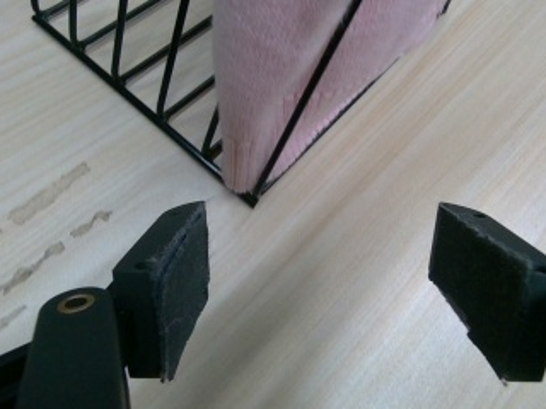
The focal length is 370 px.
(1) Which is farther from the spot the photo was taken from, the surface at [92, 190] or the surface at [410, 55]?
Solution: the surface at [410, 55]
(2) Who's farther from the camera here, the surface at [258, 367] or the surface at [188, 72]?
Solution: the surface at [188, 72]
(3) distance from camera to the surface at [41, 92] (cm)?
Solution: 19.3 cm
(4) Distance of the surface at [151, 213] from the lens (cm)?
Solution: 17.4 cm
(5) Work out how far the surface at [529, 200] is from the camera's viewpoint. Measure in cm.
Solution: 19.4 cm
